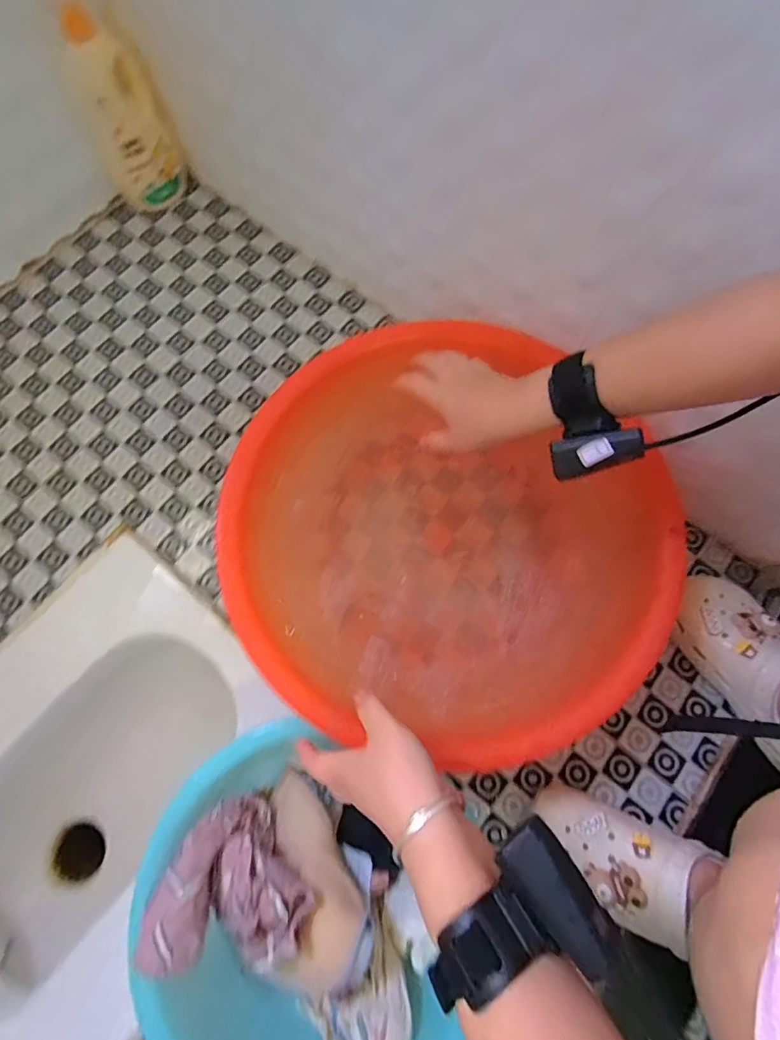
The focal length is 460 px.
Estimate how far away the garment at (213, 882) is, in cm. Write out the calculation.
Opposite edges: (259, 793), (259, 973)
Physical size ≈ 15.3 cm
Size in the image = 973 - 793 = 180 px
Depth = focal length * physical size / size in the image = 460 * 15.3 / 180 = 39.1 cm
